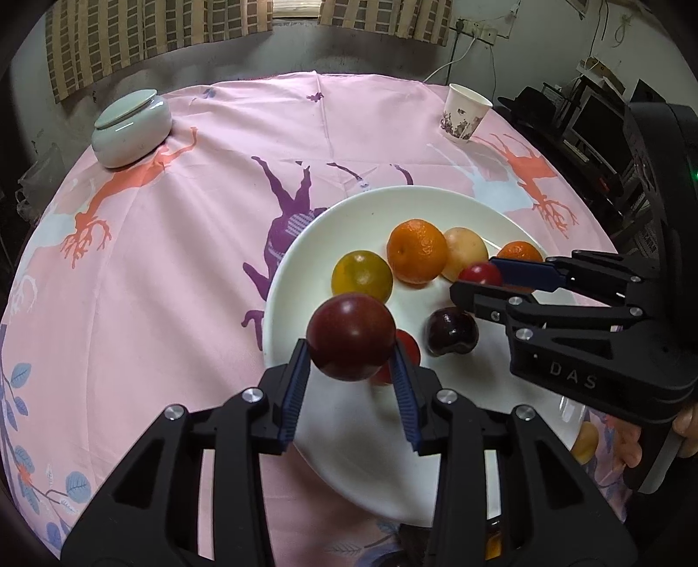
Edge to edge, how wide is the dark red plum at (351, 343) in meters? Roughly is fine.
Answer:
0.04
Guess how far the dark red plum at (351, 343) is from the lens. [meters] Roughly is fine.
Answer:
0.10
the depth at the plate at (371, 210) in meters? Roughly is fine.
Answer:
0.21
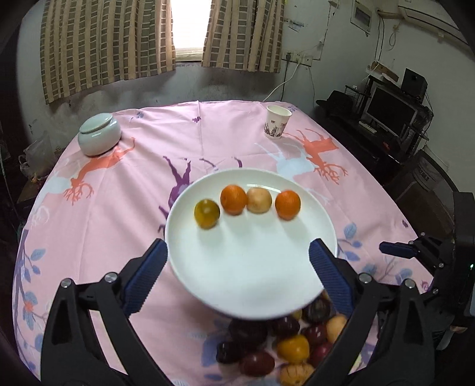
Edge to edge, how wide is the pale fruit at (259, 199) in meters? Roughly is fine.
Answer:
0.04
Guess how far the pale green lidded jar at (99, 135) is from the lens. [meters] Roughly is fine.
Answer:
0.36
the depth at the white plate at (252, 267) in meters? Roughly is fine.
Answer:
0.24
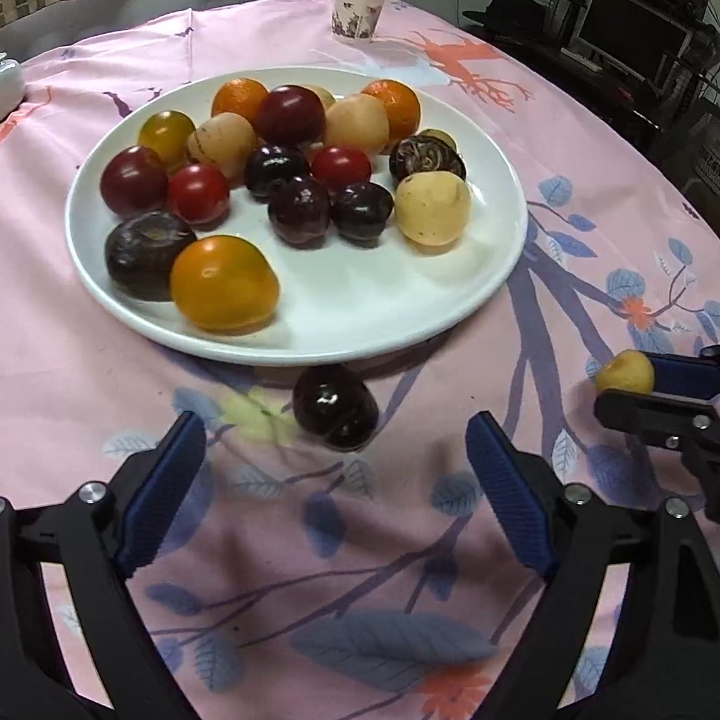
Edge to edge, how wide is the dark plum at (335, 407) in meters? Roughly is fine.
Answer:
0.03
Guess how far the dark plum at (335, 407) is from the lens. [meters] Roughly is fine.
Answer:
0.12
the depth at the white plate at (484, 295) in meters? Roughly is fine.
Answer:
0.14
